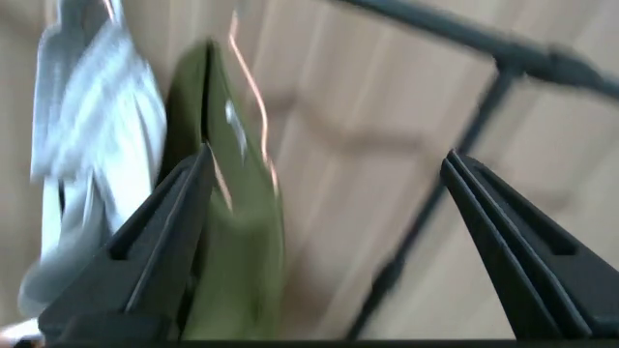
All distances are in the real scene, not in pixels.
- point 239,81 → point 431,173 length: 45.2cm.
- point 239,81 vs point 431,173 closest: Point 239,81.
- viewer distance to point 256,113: 62.4cm.
